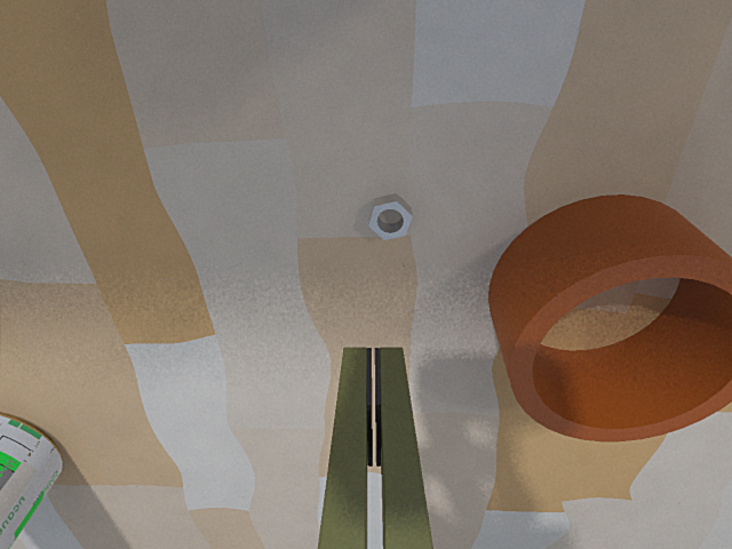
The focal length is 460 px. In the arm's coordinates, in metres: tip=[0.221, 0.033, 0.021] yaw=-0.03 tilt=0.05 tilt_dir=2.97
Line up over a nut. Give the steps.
Nut: pixel (387, 228)
Going straight down, the gripper lands at: (382, 205)
Error right in the picture: about 0.002 m
Error up in the picture: about -0.009 m
Picture right, in the arm's axes = (cos(yaw), sin(yaw)) = (cos(-0.03), sin(-0.03)) = (1.000, -0.030)
Picture up, in the arm's axes = (-sin(yaw), cos(yaw)) = (0.030, 1.000)
Move = error right * picture right + error up * picture up = 0.002 * (1.000, -0.030) + (-0.009) * (0.030, 1.000) = (0.002, -0.009) m
New position = tip + move = (0.221, 0.033) + (0.002, -0.009) = (0.223, 0.024) m
Distance to move = sqrt(0.002^2 + (-0.009)^2) = 0.009 m
Lined up to begin with (within 0.02 m)? 0.009 < 0.02, so yes
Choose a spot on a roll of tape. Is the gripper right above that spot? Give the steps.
Roll of tape: pixel (636, 367)
Going straight down, the gripper lands at: (382, 205)
Error right in the picture: about 0.118 m
Error up in the picture: about -0.071 m
Picture right, in the arm's axes = (cos(yaw), sin(yaw)) = (cos(-0.03), sin(-0.03)) = (1.000, -0.030)
Picture up, in the arm's axes = (-sin(yaw), cos(yaw)) = (0.030, 1.000)
Move = error right * picture right + error up * picture up = 0.118 * (1.000, -0.030) + (-0.071) * (0.030, 1.000) = (0.116, -0.075) m
New position = tip + move = (0.221, 0.033) + (0.116, -0.075) = (0.337, -0.042) m
Distance to move = sqrt(0.116^2 + (-0.075)^2) = 0.138 m
Lined up (within 0.02 m)? 0.138 >= 0.02, so no
